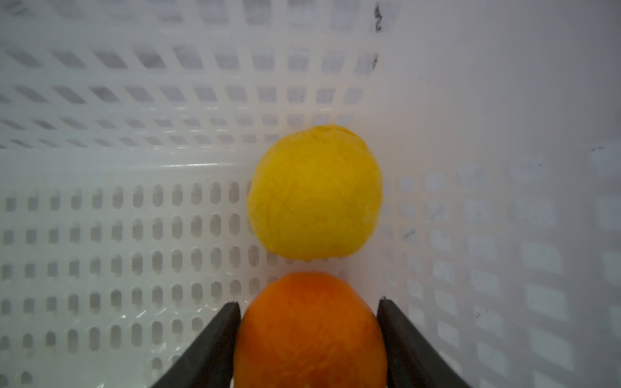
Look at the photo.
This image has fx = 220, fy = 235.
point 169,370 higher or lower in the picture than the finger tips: Lower.
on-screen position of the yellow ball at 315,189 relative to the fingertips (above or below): Above.
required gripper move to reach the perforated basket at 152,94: 53 millimeters to the left, then 80 millimeters up, then 21 millimeters forward.
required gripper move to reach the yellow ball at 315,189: 4 millimeters to the right, then 54 millimeters up, then 4 millimeters forward.
